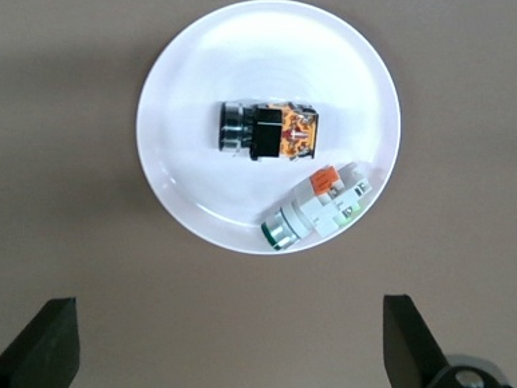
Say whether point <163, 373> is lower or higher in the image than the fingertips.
Lower.
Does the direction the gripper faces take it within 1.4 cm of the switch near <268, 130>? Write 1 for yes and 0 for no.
0
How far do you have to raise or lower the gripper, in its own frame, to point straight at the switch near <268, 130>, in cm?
Up: 2.9 cm.
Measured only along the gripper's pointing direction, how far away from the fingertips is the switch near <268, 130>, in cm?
Roughly 18.9 cm.
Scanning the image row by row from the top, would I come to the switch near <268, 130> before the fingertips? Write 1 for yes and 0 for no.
1.
